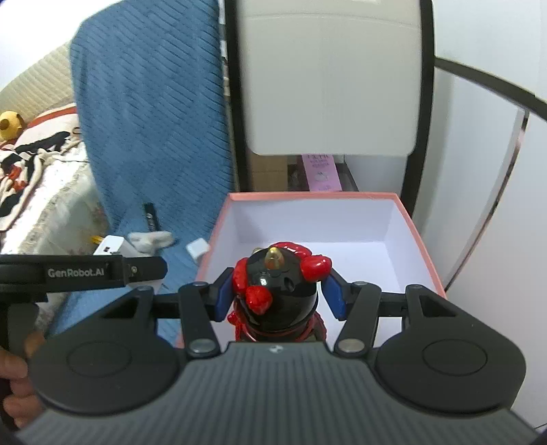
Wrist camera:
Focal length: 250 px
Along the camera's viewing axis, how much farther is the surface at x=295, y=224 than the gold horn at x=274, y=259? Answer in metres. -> 0.340
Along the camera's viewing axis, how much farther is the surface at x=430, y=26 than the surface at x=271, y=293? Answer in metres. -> 0.151
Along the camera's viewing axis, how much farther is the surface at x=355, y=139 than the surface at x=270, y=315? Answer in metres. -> 0.274
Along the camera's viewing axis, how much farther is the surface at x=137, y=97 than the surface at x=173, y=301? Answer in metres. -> 0.290
